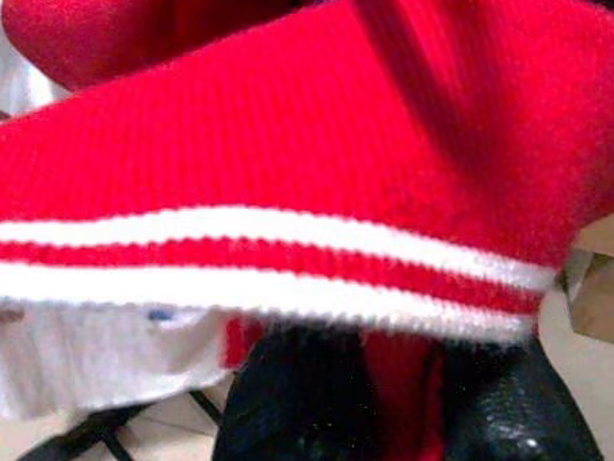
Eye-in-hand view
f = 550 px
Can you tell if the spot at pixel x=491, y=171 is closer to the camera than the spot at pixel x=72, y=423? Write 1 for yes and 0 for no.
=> 1
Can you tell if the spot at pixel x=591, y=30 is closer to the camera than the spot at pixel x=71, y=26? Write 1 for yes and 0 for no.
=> 1
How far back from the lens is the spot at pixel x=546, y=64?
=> 2.3 inches
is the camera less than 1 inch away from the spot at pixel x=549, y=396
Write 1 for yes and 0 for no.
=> 0
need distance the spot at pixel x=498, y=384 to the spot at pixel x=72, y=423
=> 36.1 inches
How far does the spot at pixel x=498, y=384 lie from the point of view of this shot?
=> 2.4 inches
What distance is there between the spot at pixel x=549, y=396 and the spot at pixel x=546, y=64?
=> 1.4 inches
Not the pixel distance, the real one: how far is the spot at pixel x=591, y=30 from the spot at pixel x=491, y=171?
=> 0.8 inches
